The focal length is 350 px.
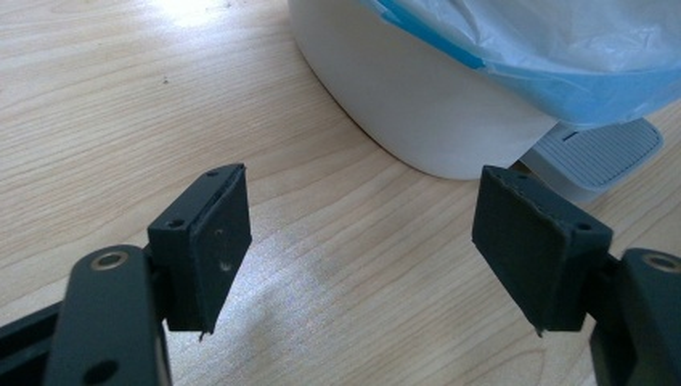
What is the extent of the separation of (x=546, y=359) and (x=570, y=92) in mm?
105

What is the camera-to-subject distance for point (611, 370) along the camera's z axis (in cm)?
6.5

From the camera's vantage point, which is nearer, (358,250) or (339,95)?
(358,250)

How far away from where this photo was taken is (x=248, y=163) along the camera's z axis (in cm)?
16.9

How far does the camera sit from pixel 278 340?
13.1 centimetres

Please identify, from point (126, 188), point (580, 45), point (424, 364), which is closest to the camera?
point (580, 45)

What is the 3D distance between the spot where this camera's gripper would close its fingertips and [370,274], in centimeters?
5.6

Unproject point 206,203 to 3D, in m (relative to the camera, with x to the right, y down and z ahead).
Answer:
(-0.030, 0.002, 0.078)

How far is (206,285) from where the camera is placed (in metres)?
0.075

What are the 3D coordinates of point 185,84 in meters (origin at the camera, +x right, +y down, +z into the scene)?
(-0.085, -0.059, 0.190)

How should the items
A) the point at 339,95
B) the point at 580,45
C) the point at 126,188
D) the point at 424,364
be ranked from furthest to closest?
the point at 339,95 > the point at 126,188 > the point at 424,364 > the point at 580,45

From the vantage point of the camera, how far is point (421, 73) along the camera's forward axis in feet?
0.415

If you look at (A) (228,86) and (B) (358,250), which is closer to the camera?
(B) (358,250)

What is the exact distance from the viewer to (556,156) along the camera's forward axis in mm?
154

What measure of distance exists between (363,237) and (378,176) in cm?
3.4

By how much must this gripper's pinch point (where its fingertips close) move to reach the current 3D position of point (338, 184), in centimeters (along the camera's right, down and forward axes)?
(-0.6, 0.0, 6.1)

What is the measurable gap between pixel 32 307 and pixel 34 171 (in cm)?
6.3

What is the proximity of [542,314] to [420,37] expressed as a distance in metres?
0.079

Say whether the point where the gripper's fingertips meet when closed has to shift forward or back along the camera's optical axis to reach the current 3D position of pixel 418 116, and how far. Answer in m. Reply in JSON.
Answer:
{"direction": "forward", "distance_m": 0.038}

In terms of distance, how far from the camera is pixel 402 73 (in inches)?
5.27

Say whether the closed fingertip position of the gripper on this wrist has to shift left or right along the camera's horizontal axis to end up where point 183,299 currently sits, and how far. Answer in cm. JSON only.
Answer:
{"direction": "left", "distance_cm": 3.8}

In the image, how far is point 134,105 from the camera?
0.586ft

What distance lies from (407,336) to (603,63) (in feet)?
0.364

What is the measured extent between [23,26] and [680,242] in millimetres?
372

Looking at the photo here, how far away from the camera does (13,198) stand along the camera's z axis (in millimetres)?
147

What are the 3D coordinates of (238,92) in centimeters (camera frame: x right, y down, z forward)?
(-5.6, -5.5, 19.1)

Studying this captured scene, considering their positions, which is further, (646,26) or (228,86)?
(228,86)
